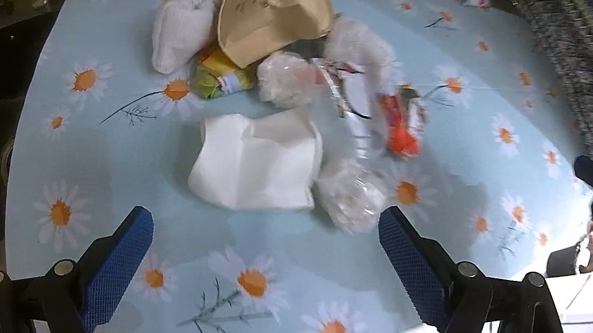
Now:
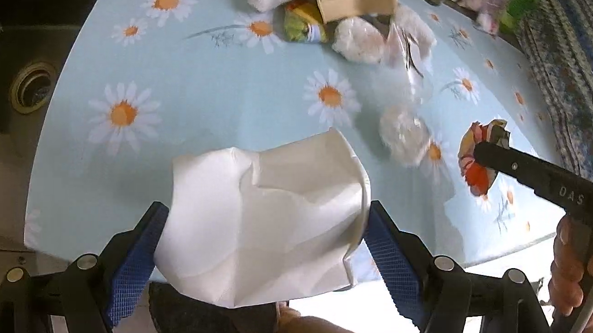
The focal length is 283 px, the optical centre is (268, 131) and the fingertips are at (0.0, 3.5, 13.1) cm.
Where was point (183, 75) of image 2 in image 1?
[102, 166]
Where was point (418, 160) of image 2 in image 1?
[371, 226]
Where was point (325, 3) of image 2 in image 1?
[232, 47]
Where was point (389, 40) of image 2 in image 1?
[317, 79]
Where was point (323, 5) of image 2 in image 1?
[230, 50]
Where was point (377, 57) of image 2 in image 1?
[313, 97]
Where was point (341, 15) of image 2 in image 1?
[260, 53]
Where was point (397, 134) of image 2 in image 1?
[335, 203]
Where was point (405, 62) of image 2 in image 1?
[339, 107]
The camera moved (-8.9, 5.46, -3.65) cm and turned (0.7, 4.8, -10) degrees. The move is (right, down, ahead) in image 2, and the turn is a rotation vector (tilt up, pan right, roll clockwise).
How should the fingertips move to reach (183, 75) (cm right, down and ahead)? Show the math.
In image 1: (102, 166)
Lens distortion: too large to triangulate
Depth by eye ≈ 23.7 cm
Right of the camera ≈ -7.4 cm
Down from the camera ≈ -4.9 cm
From the fingertips = (right, down, depth) - fingertips = (-7.4, -4.9, 23.7) - (0.0, 3.5, 13.1) = (-7.4, -8.4, 10.6) cm
If I closed now, would that point be between the fingertips? no
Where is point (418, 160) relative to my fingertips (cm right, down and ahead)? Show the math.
In image 1: (371, 226)
Lens distortion: too large to triangulate
Depth by eye ≈ 22.9 cm
Right of the camera ≈ 13.6 cm
Down from the camera ≈ 2.6 cm
From the fingertips = (right, down, depth) - fingertips = (13.6, 2.6, 22.9) - (0.0, 3.5, 13.1) = (13.6, -0.9, 9.8) cm
If I closed now, would that point be between the fingertips? no
